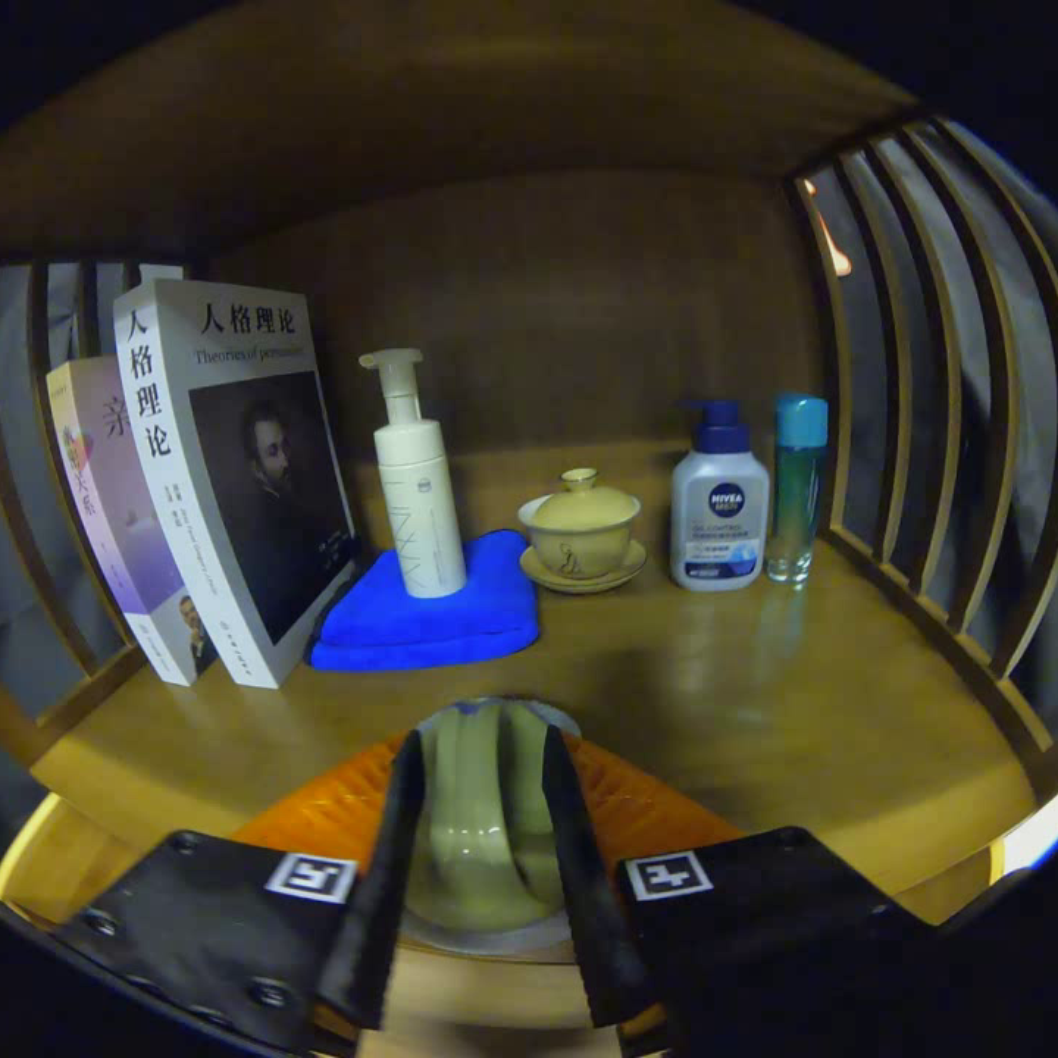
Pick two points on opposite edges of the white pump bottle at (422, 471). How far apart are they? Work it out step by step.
Actual size ≈ 4.3 cm
Opposite edges: (379, 479), (449, 467)
Size in pixels = √((449 − 379)² + (479 − 467)²) = 71 px
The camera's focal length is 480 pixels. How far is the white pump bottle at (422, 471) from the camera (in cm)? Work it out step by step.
Depth = focal length × actual size / size in pixels = 480 × 4.3 / 71 = 29.1 cm
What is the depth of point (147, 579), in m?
0.232
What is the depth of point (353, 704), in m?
0.234
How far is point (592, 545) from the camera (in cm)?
28.7
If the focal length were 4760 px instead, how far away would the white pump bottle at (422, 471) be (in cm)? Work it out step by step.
Depth = focal length × actual size / size in pixels = 4760 × 4.3 / 71 = 288.3 cm
